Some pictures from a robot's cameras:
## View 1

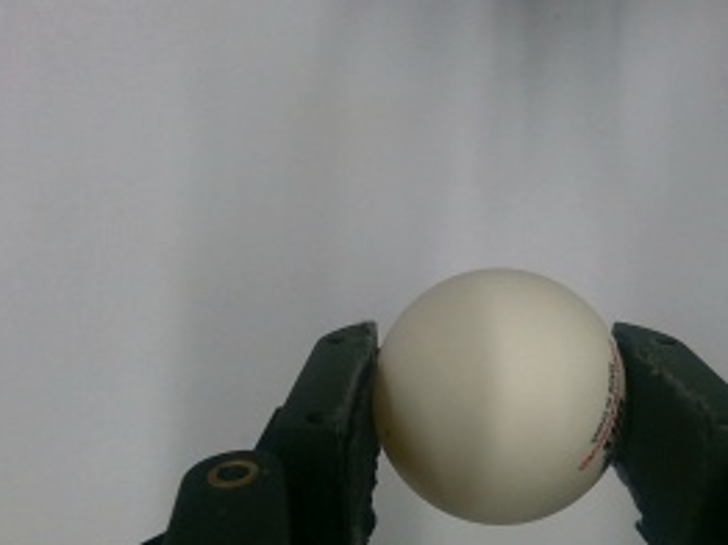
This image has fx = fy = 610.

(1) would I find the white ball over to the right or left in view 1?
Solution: right
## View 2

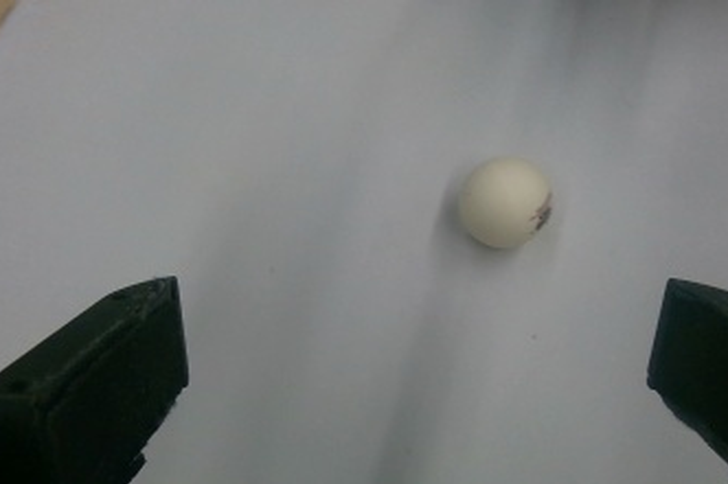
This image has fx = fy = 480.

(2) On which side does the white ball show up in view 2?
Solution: right
